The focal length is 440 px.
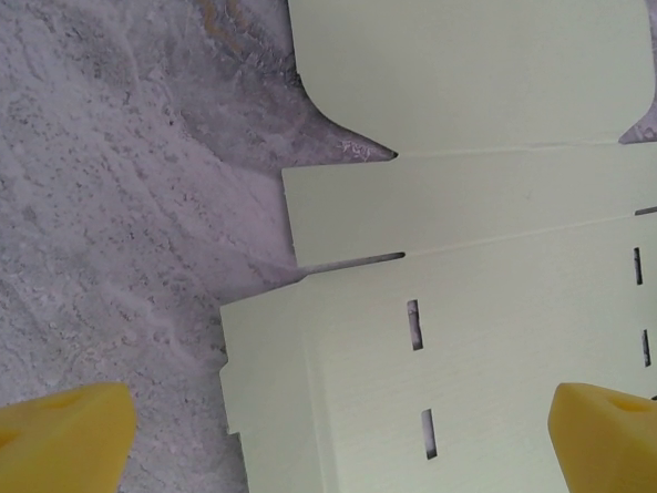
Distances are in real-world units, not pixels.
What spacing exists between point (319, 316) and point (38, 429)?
3.90 inches

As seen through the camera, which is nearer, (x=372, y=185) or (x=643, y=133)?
(x=372, y=185)

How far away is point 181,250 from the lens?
14.2 centimetres

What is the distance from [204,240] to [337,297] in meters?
0.05

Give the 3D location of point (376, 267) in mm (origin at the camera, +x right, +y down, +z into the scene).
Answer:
(18, 8, 169)

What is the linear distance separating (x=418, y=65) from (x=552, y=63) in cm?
8.1

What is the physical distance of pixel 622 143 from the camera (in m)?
0.23

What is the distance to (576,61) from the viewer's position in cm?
21.7

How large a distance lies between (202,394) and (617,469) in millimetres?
115

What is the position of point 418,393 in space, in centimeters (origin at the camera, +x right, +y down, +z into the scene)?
(3.6, 6.0, 17.5)

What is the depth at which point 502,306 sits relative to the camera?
194 millimetres

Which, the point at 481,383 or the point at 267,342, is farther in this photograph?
the point at 481,383

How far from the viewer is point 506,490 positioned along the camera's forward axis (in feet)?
0.63

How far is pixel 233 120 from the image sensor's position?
0.15 meters

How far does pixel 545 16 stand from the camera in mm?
210

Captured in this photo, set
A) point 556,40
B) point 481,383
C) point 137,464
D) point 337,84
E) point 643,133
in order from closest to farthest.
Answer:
point 137,464, point 337,84, point 481,383, point 556,40, point 643,133

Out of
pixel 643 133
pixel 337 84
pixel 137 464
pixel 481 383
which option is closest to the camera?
pixel 137 464

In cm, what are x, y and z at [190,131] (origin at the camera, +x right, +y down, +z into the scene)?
(-4.6, -3.8, 14.4)

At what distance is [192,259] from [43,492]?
0.269ft

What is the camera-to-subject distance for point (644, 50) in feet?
0.79

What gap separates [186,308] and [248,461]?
5.7 centimetres

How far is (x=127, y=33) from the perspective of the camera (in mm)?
137

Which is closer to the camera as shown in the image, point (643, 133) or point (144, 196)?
point (144, 196)
